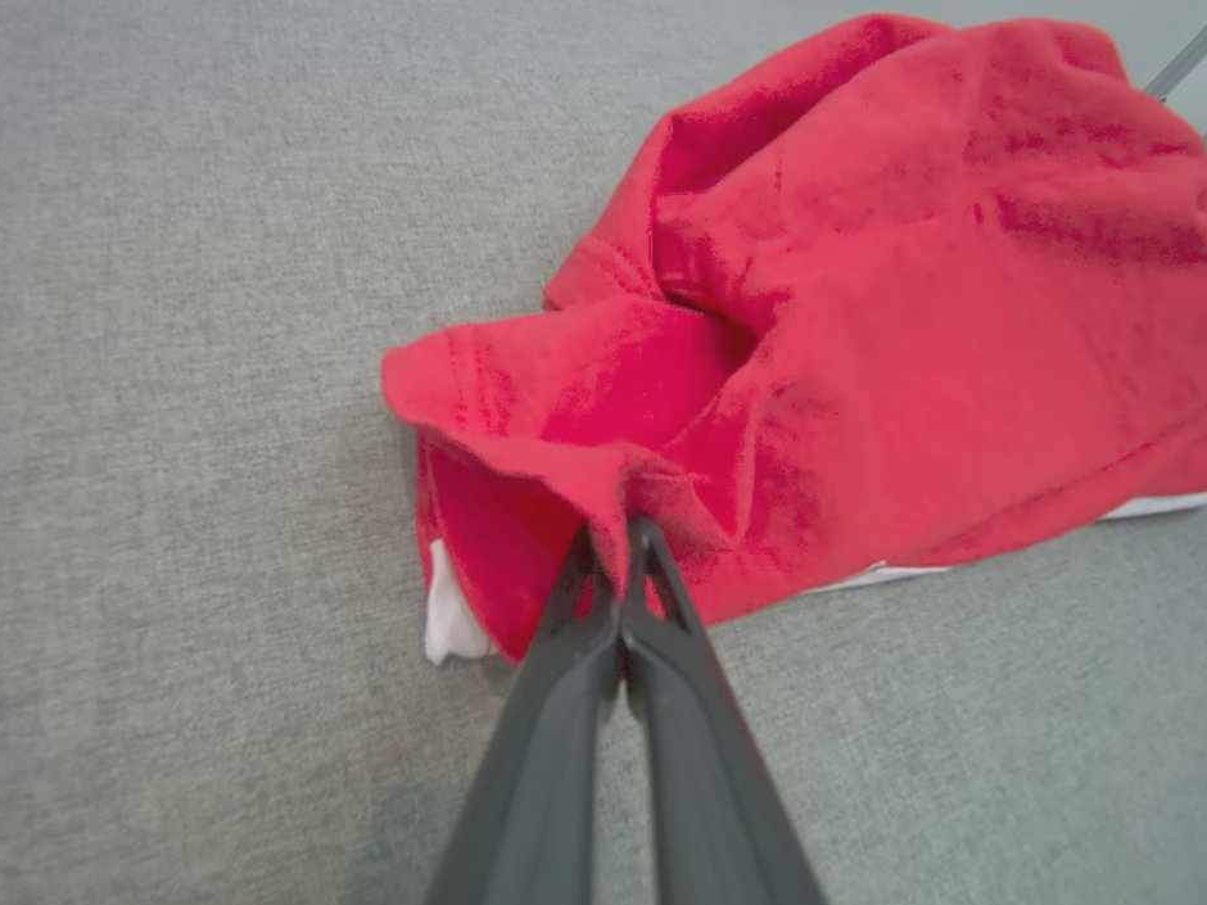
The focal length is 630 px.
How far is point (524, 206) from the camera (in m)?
0.193
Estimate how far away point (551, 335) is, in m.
0.127
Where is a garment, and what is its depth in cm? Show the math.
Position in the image: (916, 331)
Endpoints: (765, 62), (895, 564)
Apparent size = sqrt((895 - 765)**2 + (564 - 62)**2) = 519 px
Physical size ~ 13.2 cm
Distance from the camera = focal length * physical size / apparent size = 630 * 13.2 / 519 = 16.0 cm
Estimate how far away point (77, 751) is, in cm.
10.3
